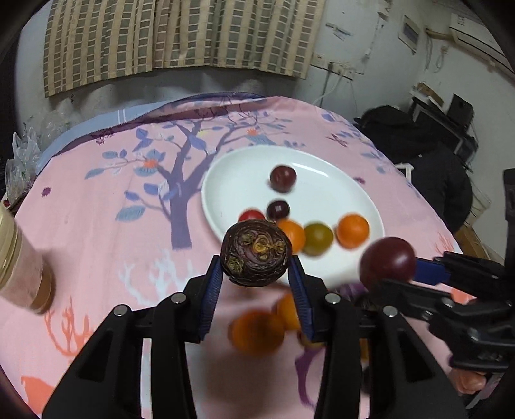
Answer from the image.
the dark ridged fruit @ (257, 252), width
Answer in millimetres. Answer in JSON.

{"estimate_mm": 41}

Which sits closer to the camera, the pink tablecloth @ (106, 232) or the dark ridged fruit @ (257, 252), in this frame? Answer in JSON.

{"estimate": "dark ridged fruit"}

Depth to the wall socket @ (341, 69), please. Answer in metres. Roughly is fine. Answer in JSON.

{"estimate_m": 0.91}

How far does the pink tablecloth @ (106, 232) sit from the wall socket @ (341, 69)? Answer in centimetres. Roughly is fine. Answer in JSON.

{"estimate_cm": 136}

